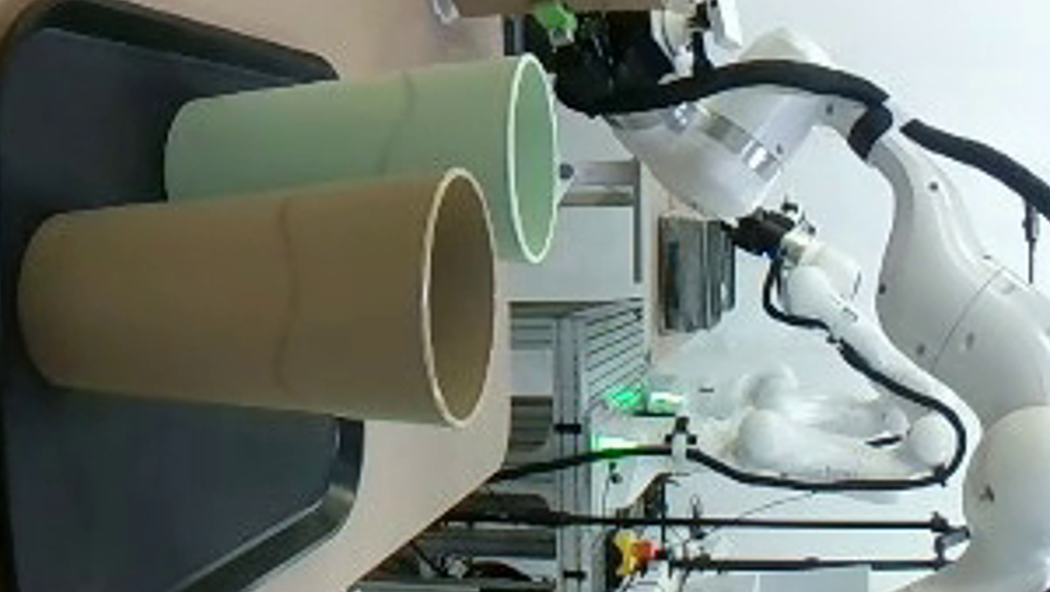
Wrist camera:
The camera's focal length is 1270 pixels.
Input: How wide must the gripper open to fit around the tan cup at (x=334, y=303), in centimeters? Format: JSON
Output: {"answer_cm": 7}
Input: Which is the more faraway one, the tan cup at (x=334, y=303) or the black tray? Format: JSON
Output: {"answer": "black tray"}
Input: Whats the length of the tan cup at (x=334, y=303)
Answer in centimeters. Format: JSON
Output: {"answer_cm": 17}
